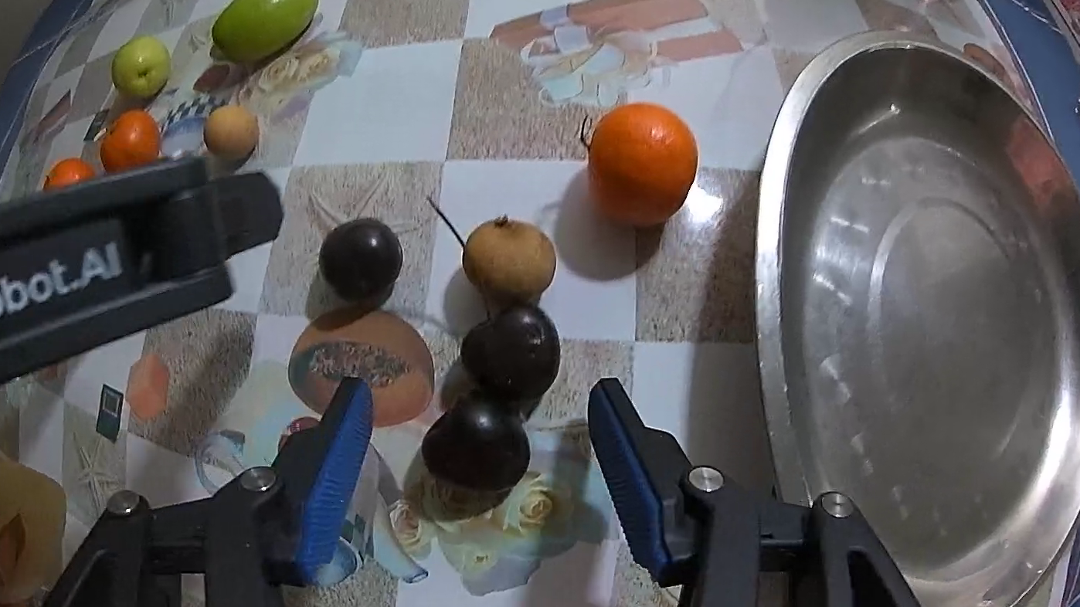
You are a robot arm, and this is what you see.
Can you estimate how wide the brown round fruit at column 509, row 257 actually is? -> 2.6cm.
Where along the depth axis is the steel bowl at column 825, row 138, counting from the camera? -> 12.6cm.
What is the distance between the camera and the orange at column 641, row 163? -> 11.9cm.
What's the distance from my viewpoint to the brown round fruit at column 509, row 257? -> 12.9cm.
